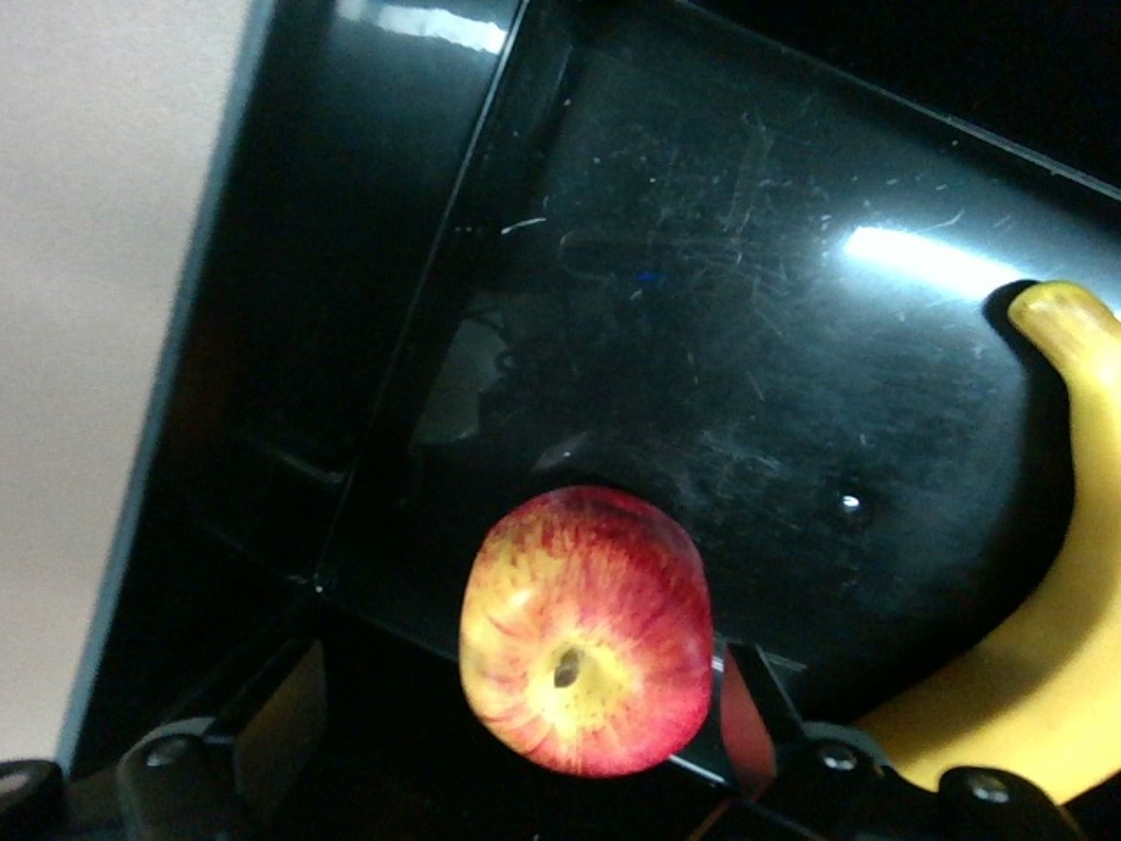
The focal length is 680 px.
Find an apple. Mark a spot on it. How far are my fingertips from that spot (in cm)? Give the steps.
Where the fingertips would meet: at (523, 684), depth ≈ 16.4 cm
Apple: at (587, 631), depth ≈ 15.8 cm
Ahead = object depth - fingertip depth = 15.8 - 16.4 = -0.6 cm
Right of the fingertips ≈ 1.5 cm
Down from the fingertips ≈ -1.5 cm
Straight-line distance = sqrt(ahead^2 + right^2 + down^2) = sqrt((-0.6)^2 + 1.5^2 + (-1.5)^2) = 2.2 cm
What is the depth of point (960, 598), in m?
0.213
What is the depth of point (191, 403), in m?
0.130
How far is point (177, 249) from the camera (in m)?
0.222
